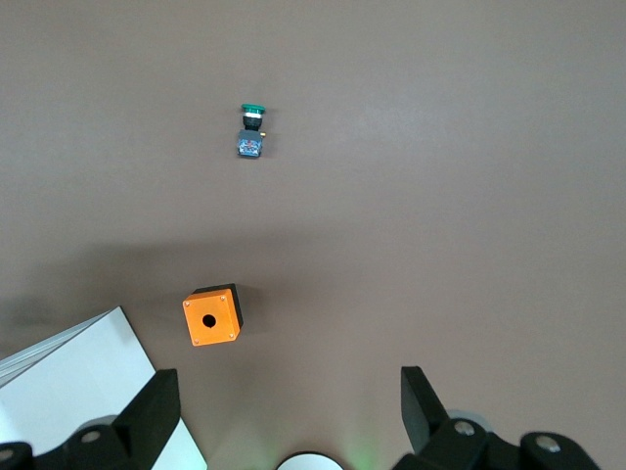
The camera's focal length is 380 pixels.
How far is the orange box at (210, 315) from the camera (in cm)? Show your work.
Physical span ≈ 8.5 cm
Opposite edges: (187, 320), (240, 310)
Apparent span = √((240 − 187)² + (320 − 310)²) = 54 px
Distance from the camera = focal length × physical span / apparent span = 380 × 8.5 / 54 = 59.8 cm
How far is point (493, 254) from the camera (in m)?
0.634
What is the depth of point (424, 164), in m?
0.611
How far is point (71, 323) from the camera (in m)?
0.676
